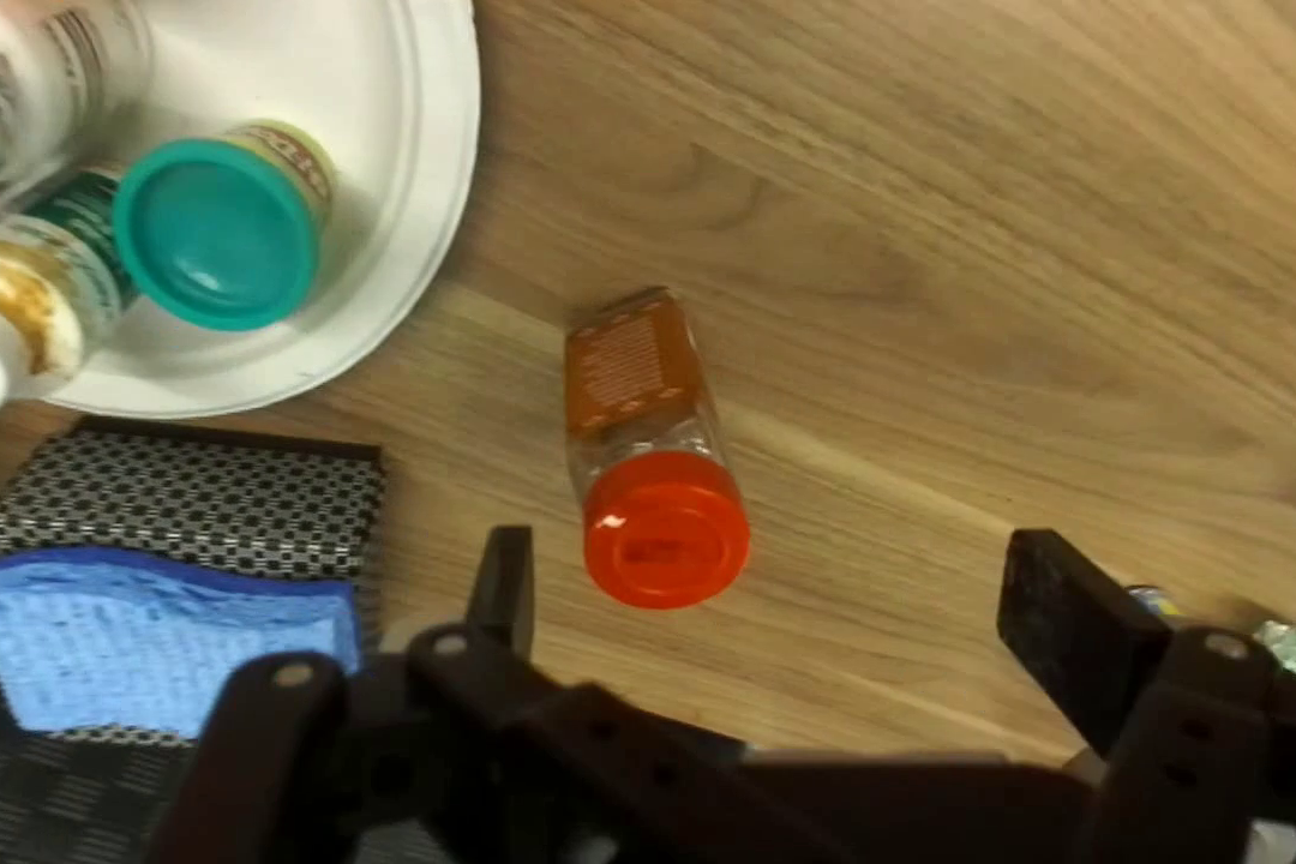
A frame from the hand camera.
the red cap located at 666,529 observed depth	22.3 centimetres.
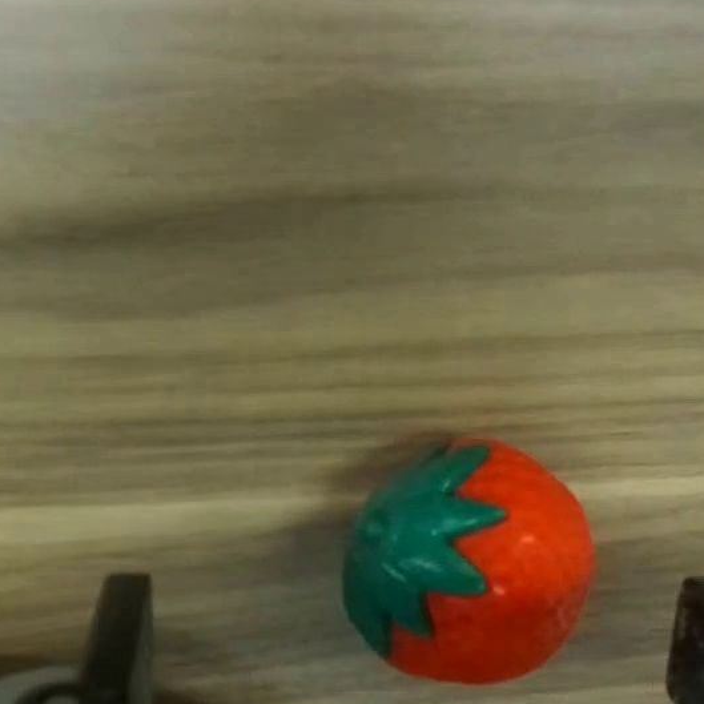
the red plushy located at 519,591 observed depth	16.3 centimetres.
